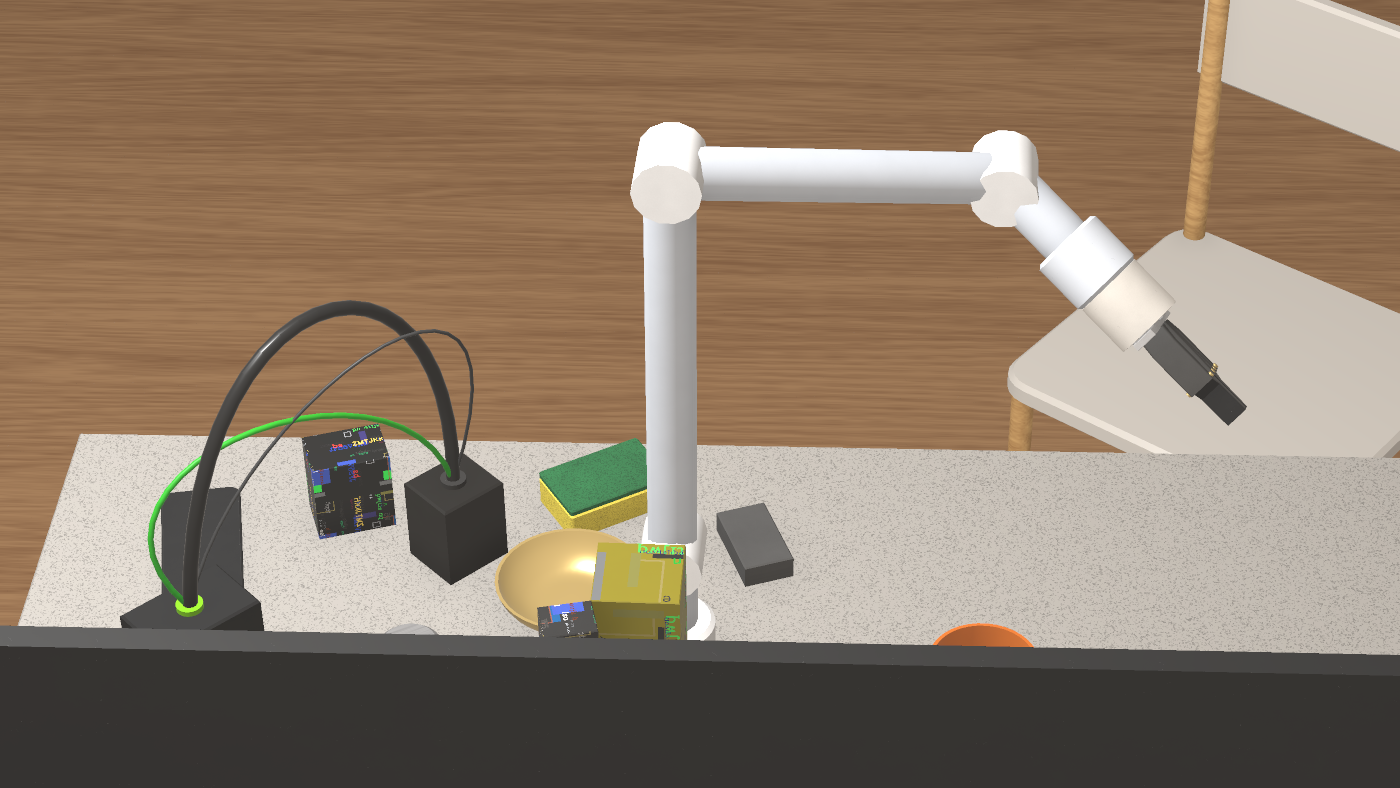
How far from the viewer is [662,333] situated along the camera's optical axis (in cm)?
237.3

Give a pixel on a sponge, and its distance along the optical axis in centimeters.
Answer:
(598,487), 272.7 centimeters

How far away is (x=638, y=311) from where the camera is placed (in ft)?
14.736

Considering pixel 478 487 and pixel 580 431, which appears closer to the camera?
pixel 478 487

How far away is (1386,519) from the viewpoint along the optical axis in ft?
8.970

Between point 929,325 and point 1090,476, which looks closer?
point 1090,476

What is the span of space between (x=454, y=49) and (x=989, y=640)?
2.761m

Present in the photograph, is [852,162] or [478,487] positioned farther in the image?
[478,487]

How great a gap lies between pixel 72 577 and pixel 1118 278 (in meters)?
0.985

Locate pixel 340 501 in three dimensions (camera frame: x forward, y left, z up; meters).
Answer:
(2.707, 0.326, -0.097)

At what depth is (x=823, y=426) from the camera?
4.271m

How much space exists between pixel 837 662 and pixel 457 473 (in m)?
0.750

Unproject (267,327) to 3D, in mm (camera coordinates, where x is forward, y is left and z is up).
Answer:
(4470, 647, 100)

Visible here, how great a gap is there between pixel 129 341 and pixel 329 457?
1833mm

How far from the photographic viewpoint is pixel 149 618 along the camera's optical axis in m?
2.490

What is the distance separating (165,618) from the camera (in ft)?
8.168

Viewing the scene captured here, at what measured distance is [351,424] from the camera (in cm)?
428.6

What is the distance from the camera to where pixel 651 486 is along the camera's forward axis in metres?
2.481
